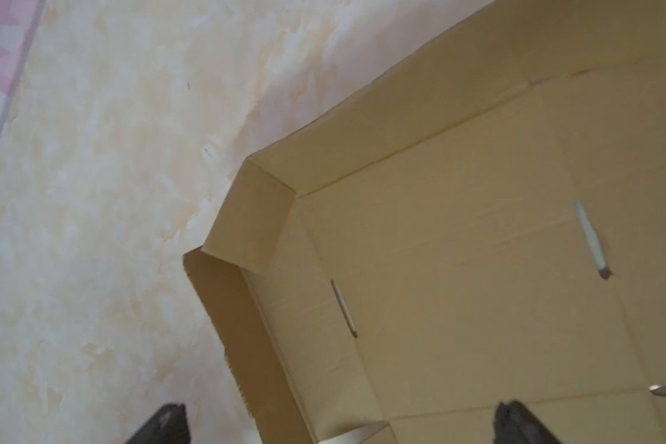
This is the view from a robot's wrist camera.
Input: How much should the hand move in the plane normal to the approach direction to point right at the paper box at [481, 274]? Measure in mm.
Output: 83 mm right and 49 mm down.
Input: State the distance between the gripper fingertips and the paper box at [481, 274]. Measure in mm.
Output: 155 mm.
